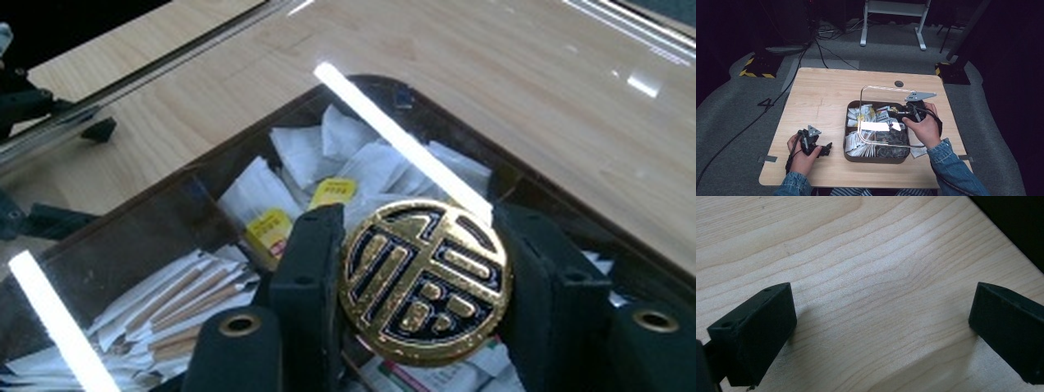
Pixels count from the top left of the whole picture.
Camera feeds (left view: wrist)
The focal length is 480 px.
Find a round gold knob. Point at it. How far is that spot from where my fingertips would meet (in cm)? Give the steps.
Where the fingertips would meet: at (412, 243), depth: about 11.2 cm
Round gold knob: at (426, 281), depth: about 9.0 cm
Forward = object depth - fingertip depth = 9.0 - 11.2 = -2.2 cm
Right of the fingertips: about 0.1 cm
Down from the fingertips: about 0.5 cm
Straight-line distance = sqrt(forward^2 + right^2 + down^2) = sqrt((-2.2)^2 + 0.1^2 + 0.5^2) = 2.3 cm
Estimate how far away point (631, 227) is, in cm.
28.6
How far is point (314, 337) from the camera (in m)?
0.074
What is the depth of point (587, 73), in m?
0.368
